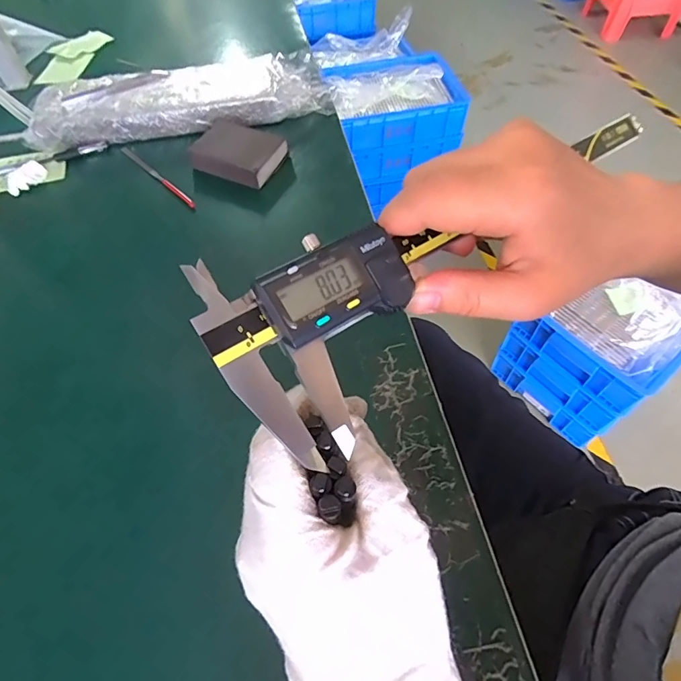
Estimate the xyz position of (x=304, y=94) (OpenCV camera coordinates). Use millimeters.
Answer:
(-46, -318, 571)

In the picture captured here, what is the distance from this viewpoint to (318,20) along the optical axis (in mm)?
1447

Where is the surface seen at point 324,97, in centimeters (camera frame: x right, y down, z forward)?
(-2.2, -32.0, 58.1)

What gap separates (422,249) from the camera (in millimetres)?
189

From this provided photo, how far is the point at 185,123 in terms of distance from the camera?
543 mm

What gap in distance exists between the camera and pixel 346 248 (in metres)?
0.168

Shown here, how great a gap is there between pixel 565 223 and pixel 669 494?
1.220 ft

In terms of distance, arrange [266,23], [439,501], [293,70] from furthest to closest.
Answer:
[266,23] > [293,70] > [439,501]

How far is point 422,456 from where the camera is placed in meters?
0.336

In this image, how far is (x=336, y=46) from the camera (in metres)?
1.404

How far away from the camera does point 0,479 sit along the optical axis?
65.2 cm

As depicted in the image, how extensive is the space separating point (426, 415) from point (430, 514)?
75mm

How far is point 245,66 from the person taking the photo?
0.569 meters

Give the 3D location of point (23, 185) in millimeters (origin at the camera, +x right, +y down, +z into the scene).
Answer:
(-364, -178, 507)

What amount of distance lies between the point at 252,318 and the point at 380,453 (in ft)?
0.243

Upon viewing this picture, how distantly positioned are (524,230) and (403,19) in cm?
150.2

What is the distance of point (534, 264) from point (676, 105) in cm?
269.2

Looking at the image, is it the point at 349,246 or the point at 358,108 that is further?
the point at 358,108

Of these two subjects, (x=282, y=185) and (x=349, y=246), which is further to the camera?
(x=282, y=185)

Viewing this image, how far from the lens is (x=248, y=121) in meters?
0.552

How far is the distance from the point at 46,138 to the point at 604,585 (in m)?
0.714

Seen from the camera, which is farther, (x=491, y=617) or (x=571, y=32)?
(x=571, y=32)

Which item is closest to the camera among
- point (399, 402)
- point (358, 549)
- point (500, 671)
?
point (358, 549)
